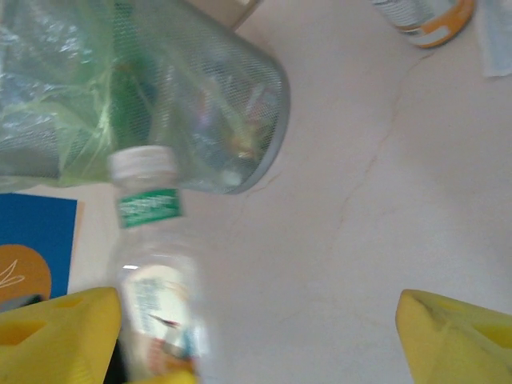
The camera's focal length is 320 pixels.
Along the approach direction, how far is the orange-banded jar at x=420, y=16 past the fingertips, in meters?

About 0.192 meters along the axis.

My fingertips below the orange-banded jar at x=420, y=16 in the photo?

Yes.

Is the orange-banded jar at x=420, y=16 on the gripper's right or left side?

Right, judging by the image.

